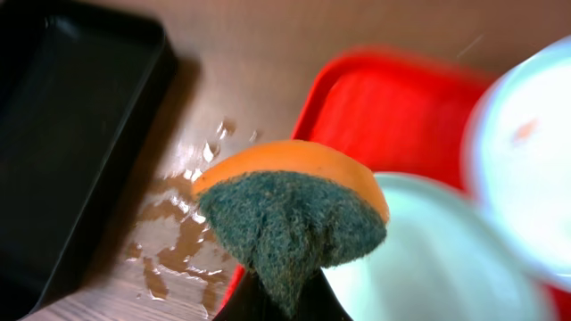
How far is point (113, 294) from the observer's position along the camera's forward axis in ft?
0.801

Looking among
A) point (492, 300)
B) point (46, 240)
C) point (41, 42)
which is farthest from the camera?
point (41, 42)

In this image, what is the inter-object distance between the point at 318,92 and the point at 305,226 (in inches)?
7.96

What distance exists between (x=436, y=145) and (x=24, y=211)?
37.7cm

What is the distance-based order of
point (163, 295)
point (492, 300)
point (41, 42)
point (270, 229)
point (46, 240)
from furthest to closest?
point (41, 42) → point (46, 240) → point (163, 295) → point (492, 300) → point (270, 229)

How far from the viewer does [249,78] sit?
0.279 m

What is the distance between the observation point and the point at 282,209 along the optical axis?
2.84 inches

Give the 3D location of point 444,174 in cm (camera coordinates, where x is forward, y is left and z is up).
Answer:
(23.6, -13.0, -1.0)

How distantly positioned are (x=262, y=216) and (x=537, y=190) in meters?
0.250

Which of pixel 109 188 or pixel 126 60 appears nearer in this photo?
pixel 109 188

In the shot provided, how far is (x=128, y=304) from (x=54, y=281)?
0.190ft

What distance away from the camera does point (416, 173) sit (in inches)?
9.40

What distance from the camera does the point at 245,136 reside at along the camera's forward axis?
265 mm

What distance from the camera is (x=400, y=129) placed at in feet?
0.815

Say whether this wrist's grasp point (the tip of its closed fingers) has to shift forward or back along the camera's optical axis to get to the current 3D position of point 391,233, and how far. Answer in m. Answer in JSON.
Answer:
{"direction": "forward", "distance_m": 0.131}

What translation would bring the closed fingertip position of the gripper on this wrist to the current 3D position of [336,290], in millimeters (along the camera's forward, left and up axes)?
(127, -40, -66)

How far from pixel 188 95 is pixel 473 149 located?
25.6cm

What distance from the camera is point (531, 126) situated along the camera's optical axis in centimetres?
22.7

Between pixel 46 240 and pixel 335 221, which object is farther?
pixel 46 240

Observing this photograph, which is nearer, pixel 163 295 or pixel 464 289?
pixel 464 289

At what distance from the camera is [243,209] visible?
7.4cm

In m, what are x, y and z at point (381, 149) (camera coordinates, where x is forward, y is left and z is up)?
(0.246, -0.081, 0.010)

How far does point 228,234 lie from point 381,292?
0.187m

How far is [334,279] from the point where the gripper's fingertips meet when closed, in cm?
14.7

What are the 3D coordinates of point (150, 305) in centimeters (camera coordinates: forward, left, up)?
(23.9, 11.3, -12.0)

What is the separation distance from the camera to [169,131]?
275 mm

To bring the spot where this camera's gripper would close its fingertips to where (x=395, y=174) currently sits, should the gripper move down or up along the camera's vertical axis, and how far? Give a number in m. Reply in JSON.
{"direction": "up", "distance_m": 0.023}
